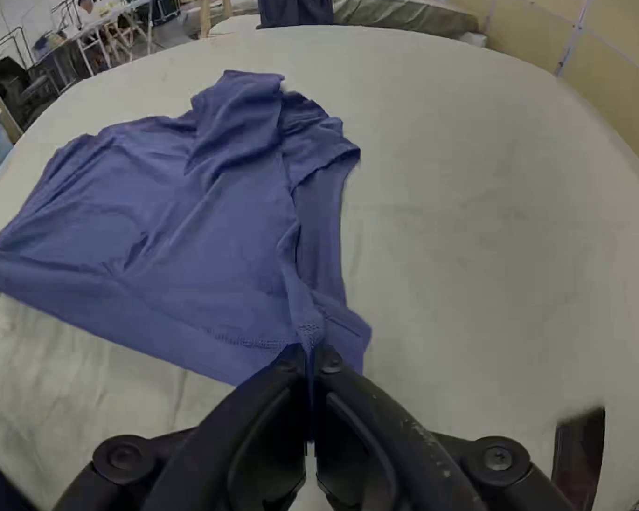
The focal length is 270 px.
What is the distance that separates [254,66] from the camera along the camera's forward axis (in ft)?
1.432

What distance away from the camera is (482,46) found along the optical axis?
120.6 cm

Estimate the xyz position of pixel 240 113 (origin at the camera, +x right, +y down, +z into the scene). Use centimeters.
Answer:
(-9.5, -17.0, 27.9)

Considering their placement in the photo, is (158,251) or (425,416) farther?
(158,251)

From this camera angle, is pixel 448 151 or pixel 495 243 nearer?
pixel 495 243

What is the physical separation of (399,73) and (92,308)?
0.594m

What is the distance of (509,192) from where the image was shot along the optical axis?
0.260 m

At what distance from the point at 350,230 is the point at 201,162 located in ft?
0.636

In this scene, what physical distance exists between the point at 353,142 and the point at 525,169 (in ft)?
0.809

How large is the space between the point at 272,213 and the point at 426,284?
0.158m

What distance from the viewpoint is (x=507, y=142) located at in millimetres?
308

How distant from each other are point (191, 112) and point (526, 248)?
47.4 centimetres

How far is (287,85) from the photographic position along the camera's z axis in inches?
15.05

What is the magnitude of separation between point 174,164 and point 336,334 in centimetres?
27.3

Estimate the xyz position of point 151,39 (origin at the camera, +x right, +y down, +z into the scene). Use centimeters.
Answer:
(-104.9, -130.4, 103.6)

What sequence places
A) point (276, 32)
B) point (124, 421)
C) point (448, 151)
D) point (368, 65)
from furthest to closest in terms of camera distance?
point (276, 32)
point (368, 65)
point (448, 151)
point (124, 421)

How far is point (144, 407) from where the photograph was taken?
167 mm

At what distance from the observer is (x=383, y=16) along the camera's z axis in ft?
3.832

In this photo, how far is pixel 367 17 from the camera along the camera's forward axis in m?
1.185

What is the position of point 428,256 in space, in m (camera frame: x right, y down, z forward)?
(0.097, 0.002, 0.225)

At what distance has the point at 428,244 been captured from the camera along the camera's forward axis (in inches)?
9.10

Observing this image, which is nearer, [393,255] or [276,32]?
[393,255]

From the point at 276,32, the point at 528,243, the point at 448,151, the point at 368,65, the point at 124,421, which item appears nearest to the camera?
the point at 124,421
